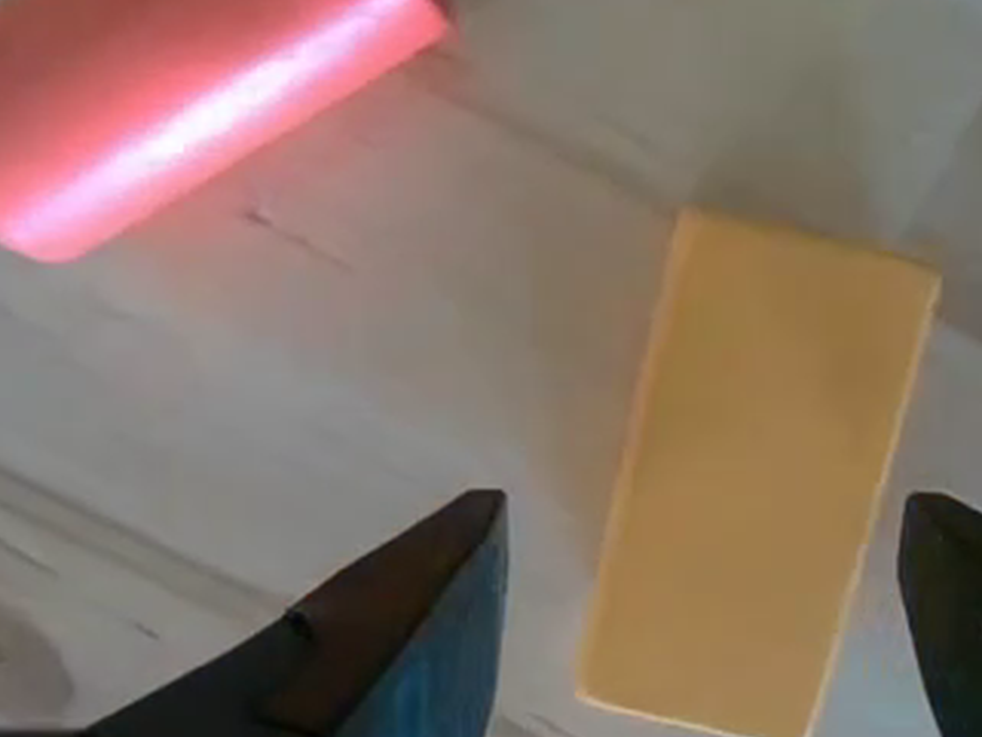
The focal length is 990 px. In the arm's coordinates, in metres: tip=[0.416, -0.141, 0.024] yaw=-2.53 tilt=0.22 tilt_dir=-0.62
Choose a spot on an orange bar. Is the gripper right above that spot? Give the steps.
Orange bar: pixel (754, 475)
Spot straight below the gripper: (721, 525)
Offset right in the picture: about 0.003 m
Offset up in the picture: about 0.006 m
Picture right, in the arm's axes = (cos(yaw), sin(yaw)) = (cos(-2.53), sin(-2.53)) = (-0.819, -0.574)
Picture up, in the arm's axes = (-sin(yaw), cos(yaw)) = (0.574, -0.819)
Move = offset right * picture right + offset up * picture up = 0.003 * (-0.819, -0.574) + 0.006 * (0.574, -0.819) = (0.001, -0.007) m
New position = tip + move = (0.416, -0.141) + (0.001, -0.007) = (0.417, -0.148) m
Length of the move = sqrt(0.001^2 + (-0.007)^2) = 0.007 m
Lined up (within 0.02 m)? 0.007 < 0.02, so yes
